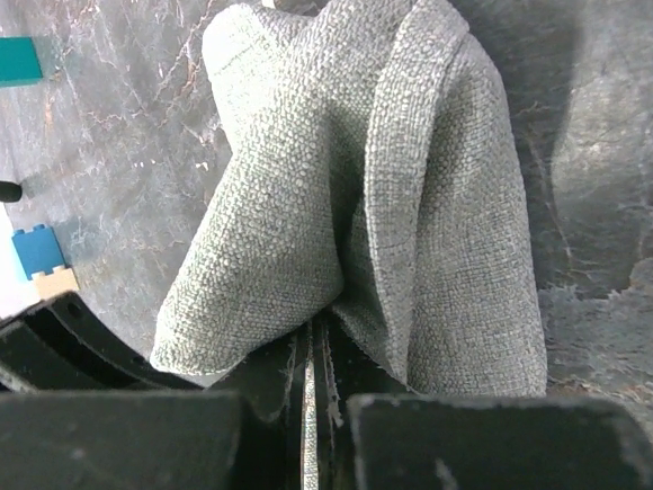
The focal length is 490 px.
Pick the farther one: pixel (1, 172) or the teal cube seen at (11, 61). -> pixel (1, 172)
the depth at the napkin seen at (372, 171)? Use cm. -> 9.1
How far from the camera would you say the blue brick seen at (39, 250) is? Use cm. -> 39.7
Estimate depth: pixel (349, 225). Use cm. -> 10.7
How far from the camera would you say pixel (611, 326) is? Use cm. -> 9.9
